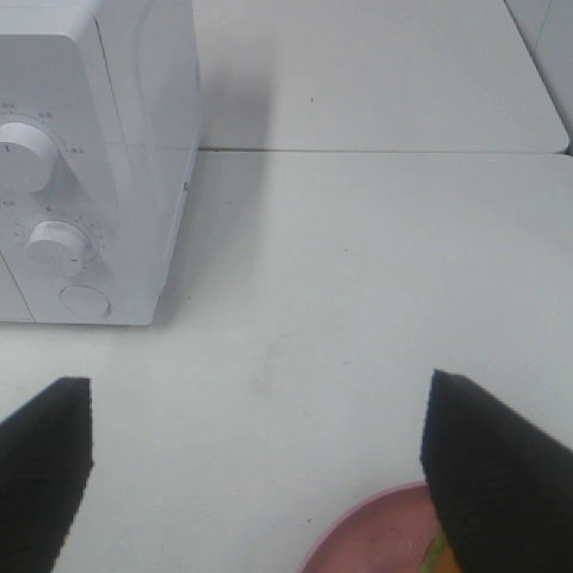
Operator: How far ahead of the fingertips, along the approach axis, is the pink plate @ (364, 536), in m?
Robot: 0.172 m forward.
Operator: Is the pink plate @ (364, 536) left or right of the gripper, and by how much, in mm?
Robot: Around 67 mm to the right.
